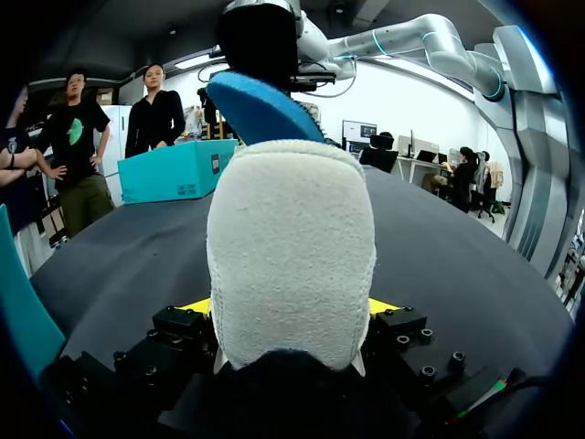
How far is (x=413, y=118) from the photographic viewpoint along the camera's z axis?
259.4 centimetres

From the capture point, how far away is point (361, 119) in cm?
271.5

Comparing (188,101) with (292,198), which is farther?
(188,101)

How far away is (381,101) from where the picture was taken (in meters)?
2.56

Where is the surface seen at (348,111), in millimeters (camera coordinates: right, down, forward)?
(946, -1850, 2680)

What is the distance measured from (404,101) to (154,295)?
12.856ft

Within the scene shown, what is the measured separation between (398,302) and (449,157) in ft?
14.09

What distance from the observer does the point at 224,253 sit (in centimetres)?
5.0

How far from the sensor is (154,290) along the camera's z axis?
5.91 inches

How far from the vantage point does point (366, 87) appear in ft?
8.16

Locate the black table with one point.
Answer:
(457,274)

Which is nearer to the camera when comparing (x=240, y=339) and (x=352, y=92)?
(x=240, y=339)

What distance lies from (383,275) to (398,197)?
13.29 inches

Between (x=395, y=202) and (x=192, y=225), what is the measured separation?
0.41 meters

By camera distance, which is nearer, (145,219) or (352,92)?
(145,219)

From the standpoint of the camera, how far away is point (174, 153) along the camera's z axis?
374mm

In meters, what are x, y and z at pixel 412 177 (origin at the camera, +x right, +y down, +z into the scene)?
(2.023, -0.767, 2.690)

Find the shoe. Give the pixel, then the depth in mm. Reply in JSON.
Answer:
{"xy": [291, 247], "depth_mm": 48}

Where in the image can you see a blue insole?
[260, 110]

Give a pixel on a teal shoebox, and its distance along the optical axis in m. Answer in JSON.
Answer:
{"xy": [178, 169], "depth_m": 0.393}

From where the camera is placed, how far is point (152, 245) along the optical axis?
8.92 inches
